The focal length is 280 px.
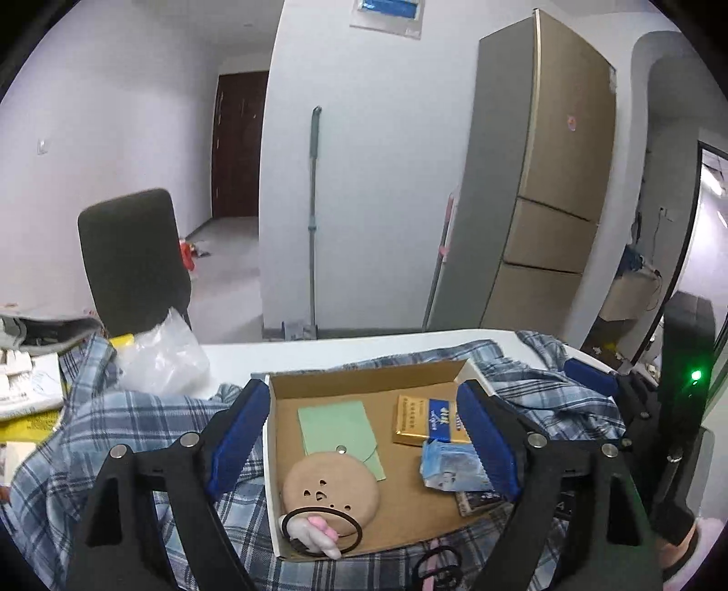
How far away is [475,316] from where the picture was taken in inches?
45.15

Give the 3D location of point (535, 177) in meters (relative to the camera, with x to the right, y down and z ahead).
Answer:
(0.598, -0.453, 0.761)

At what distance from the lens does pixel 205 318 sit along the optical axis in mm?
1644

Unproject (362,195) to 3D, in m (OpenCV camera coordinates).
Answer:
(-0.004, -0.509, 1.207)

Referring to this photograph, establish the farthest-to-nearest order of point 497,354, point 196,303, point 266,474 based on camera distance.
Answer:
point 196,303 > point 497,354 > point 266,474

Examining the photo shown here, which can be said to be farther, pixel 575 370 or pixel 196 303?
pixel 196 303

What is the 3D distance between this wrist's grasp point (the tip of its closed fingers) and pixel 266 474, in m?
0.129

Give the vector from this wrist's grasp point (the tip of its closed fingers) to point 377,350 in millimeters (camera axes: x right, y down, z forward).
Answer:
(21, 28, 274)

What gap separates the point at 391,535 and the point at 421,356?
0.257 meters

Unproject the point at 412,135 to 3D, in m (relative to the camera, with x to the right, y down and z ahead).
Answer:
(0.221, -0.778, 1.085)

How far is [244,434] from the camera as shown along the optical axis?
8.7 cm

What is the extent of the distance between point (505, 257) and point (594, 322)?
1.086m

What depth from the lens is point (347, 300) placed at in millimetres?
1474

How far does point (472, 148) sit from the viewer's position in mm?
1091

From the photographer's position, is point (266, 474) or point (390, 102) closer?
point (266, 474)

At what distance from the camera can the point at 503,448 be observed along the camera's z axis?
7.1 cm

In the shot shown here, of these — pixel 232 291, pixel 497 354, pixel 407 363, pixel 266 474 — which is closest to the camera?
pixel 266 474

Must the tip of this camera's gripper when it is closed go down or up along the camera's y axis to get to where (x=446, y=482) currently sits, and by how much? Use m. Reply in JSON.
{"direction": "down", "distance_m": 0.119}

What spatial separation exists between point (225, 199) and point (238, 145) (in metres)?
0.786

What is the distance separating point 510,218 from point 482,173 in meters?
0.298

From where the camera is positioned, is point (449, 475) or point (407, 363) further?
point (407, 363)

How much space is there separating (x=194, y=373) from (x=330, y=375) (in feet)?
0.525

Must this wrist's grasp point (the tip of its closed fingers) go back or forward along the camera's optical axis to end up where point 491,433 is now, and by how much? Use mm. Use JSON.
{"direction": "back", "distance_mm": 50}

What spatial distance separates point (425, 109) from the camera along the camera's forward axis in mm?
1020

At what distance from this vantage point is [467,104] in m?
1.013

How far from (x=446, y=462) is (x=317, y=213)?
46.87 inches

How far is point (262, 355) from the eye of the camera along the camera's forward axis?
0.363 metres
